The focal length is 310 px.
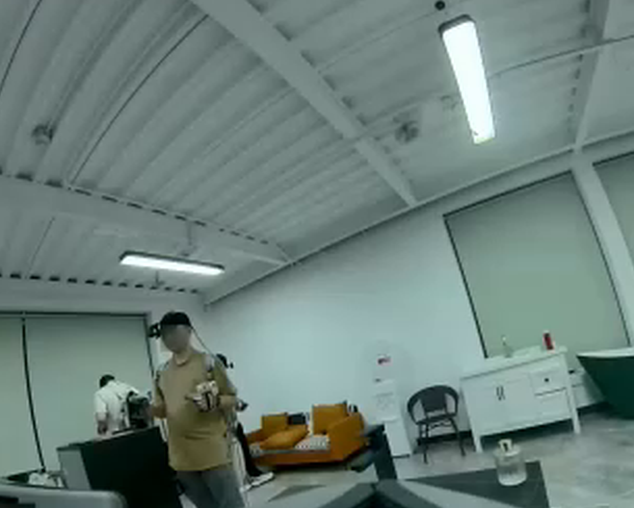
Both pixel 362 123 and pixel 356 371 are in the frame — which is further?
pixel 356 371

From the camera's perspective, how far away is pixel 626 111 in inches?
93.71

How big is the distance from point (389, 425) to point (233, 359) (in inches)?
114.30

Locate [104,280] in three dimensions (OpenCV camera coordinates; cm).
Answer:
(-295.9, 23.8, 413.4)

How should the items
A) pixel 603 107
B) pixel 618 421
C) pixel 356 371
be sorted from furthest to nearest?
pixel 356 371, pixel 603 107, pixel 618 421

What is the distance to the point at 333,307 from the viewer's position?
4130 mm

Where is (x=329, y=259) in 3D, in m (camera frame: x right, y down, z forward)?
(0.166, 0.067, 4.331)

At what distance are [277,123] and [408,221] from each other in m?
2.098

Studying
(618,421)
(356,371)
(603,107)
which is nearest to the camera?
(618,421)

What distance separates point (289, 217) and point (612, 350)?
3846 millimetres

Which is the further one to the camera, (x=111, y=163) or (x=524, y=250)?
(x=524, y=250)

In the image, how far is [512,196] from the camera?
3293 millimetres

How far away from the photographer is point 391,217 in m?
3.991

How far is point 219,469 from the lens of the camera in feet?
5.019

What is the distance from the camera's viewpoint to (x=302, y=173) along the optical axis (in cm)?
308.2

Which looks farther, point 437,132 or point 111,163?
point 437,132

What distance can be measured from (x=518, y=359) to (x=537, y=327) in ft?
2.527

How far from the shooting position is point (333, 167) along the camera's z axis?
3087mm

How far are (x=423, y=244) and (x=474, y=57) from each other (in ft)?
7.796

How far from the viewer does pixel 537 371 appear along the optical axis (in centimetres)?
220.9

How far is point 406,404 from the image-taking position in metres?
3.271

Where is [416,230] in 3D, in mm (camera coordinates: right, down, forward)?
(1207, -322, 3776)

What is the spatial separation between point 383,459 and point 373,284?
3.264 meters
